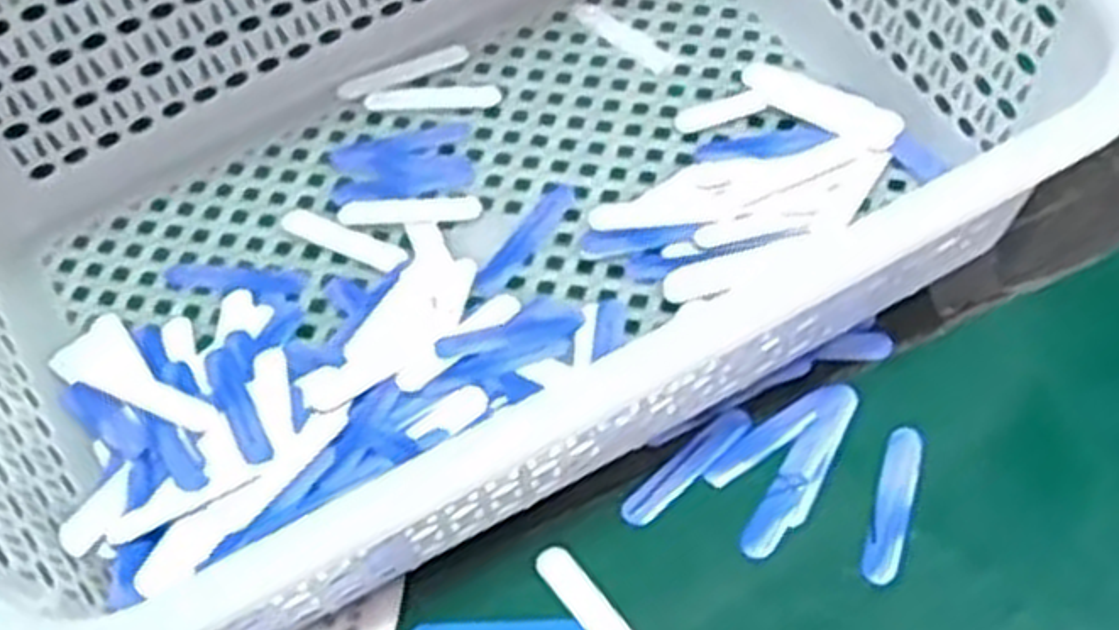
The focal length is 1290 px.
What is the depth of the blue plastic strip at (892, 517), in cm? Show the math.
Edges: (911, 428), (877, 588)
True span ≈ 4.9 cm
Span in the image = sqrt((911 - 877)^2 + (588 - 428)^2) = 164 px
Distance from the camera = focal length * true span / span in the image = 1290 * 4.9 / 164 = 38.5 cm
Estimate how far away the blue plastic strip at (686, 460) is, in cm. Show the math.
Edges: (626, 524), (747, 411)
True span ≈ 5.1 cm
Span in the image = sqrt((747 - 626)^2 + (524 - 411)^2) = 166 px
Distance from the camera = focal length * true span / span in the image = 1290 * 5.1 / 166 = 39.6 cm
